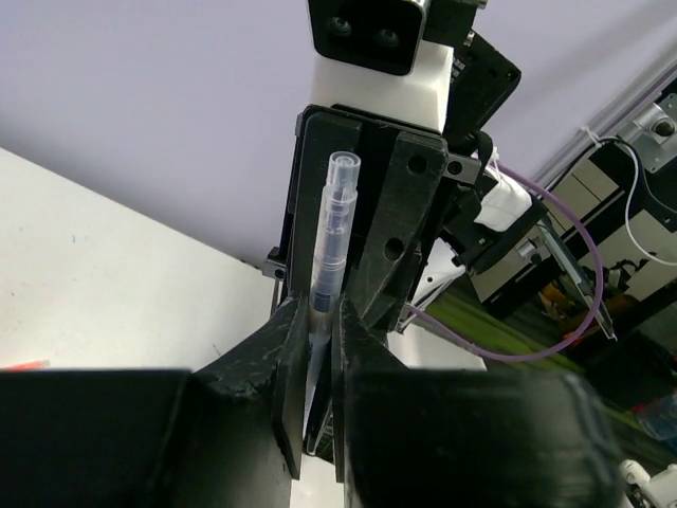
<question>Checking: how far is pixel (323, 106) from my camera right now in inches? Just the number.</question>
<answer>6.9</answer>
<question>Need the farther of pixel (614, 104) and pixel (440, 102) from the camera.</question>
<answer>pixel (614, 104)</answer>
<question>Say whether pixel (495, 201) is located less than 30 inches from the camera that shot this. Yes or no?</question>
<answer>yes</answer>
<question>Camera-to-pixel (110, 77) range in inches? Just the number.</question>
<answer>25.3</answer>
<question>Distance of pixel (170, 265) from the lens in inches? Just the number.</question>
<answer>27.4</answer>
<question>Guess how far pixel (653, 179) is from the lens. In inches, please. Just the number.</question>
<answer>27.1</answer>
<question>Straight-line distance, pixel (614, 104) to pixel (323, 106) in inches? Just the number.</question>
<answer>27.4</answer>
